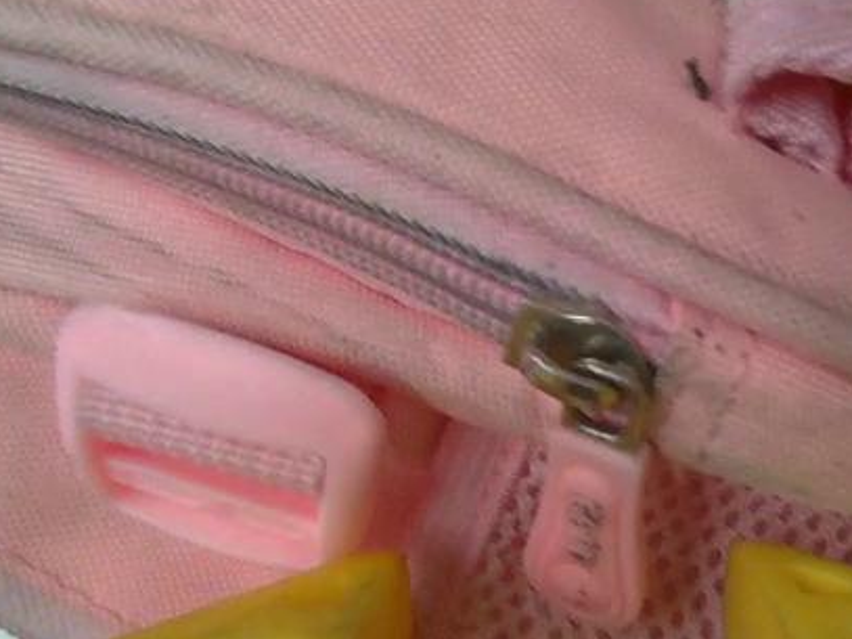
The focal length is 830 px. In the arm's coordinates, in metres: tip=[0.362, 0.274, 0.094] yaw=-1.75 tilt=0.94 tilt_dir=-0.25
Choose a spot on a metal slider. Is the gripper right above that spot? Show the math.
Metal slider: pixel (587, 369)
Going straight down, the gripper lands at: (562, 588)
Offset right in the picture ≈ 0.001 m
Offset up in the picture ≈ 0.017 m
Picture right, in the arm's axes = (cos(yaw), sin(yaw)) = (cos(-1.75), sin(-1.75)) = (-0.178, -0.984)
Picture up, in the arm's axes = (-sin(yaw), cos(yaw)) = (0.984, -0.178)
Move = offset right × picture right + offset up × picture up = 0.001 × (-0.178, -0.984) + 0.017 × (0.984, -0.178) = (0.017, -0.004) m
New position = tip + move = (0.362, 0.274) + (0.017, -0.004) = (0.379, 0.270) m
Distance to move = √(0.017² + (-0.004)²) = 0.017 m
Lined up (within 0.02 m)? 0.017 < 0.02, so yes
